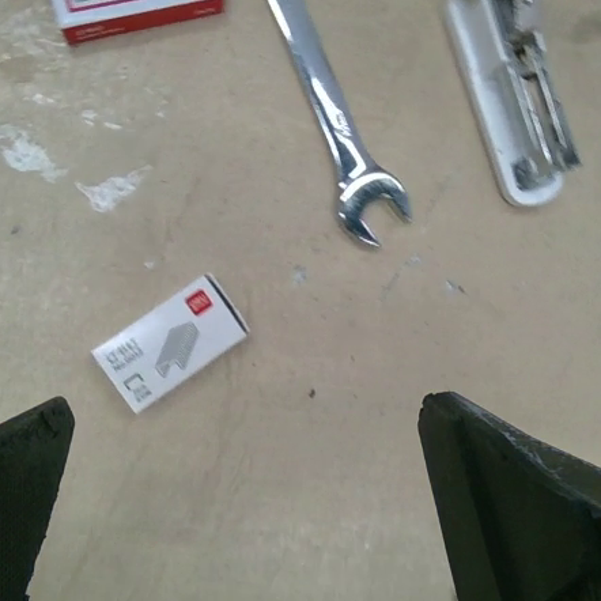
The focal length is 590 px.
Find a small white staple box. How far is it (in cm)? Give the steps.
Location: (186, 332)
Endpoints: (113, 383), (229, 302)
Span in pixels = √((229 − 113)² + (383 − 302)²) = 141 px
Real span ≈ 5.6 cm
Depth = focal length × real span ÷ span in pixels = 590 × 5.6 ÷ 141 = 23.4 cm
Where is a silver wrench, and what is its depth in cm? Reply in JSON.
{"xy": [367, 185], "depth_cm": 25.9}
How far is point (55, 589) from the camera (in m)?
0.239
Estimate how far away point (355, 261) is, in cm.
26.3
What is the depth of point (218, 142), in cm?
25.3
